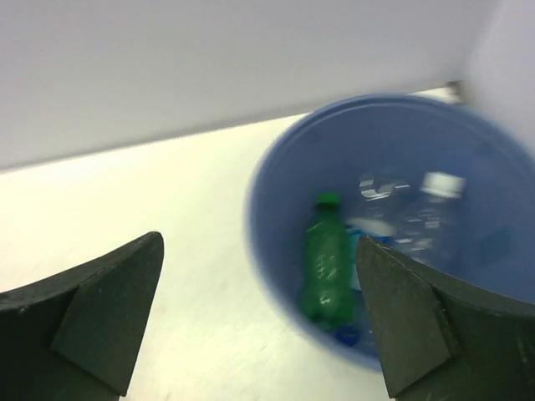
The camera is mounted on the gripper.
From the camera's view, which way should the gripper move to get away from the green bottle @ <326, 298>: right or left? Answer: left
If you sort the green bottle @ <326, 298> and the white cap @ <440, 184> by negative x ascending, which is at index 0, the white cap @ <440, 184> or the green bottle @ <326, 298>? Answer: the white cap
